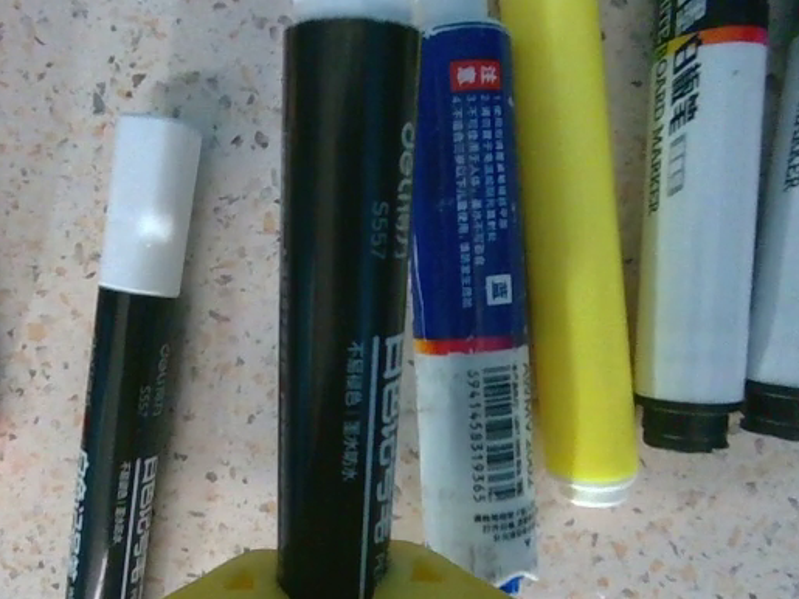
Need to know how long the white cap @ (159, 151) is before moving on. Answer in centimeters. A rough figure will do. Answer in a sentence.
At its longest, the white cap @ (159, 151) measures roughly 3 cm.
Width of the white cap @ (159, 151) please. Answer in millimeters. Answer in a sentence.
Side to side, the width of the white cap @ (159, 151) is about 15 mm.
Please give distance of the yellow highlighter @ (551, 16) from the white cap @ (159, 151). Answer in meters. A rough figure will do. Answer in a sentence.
The Euclidean distance from the yellow highlighter @ (551, 16) to the white cap @ (159, 151) measures 0.07 m.
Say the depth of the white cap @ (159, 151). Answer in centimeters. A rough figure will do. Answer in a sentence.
The z-distance from the camera to the white cap @ (159, 151) is 10 cm.
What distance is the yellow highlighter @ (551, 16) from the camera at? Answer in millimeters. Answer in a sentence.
The camera sees the yellow highlighter @ (551, 16) at a depth of 93 mm.
